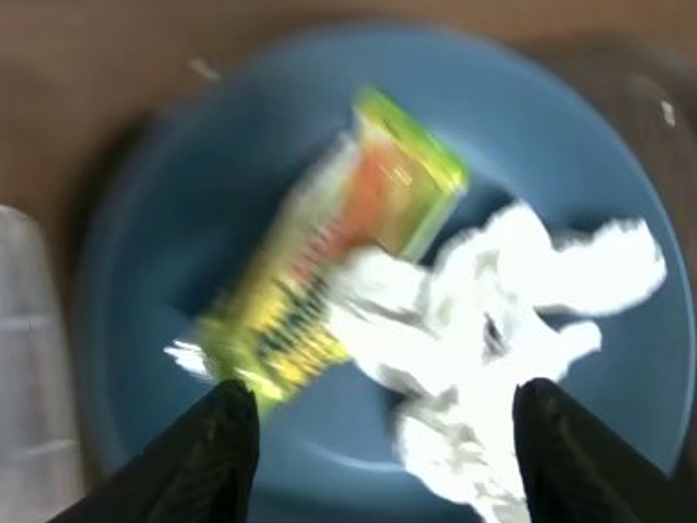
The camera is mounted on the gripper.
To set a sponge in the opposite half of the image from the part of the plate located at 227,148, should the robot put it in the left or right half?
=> right
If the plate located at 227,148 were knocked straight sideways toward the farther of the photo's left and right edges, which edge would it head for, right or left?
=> right
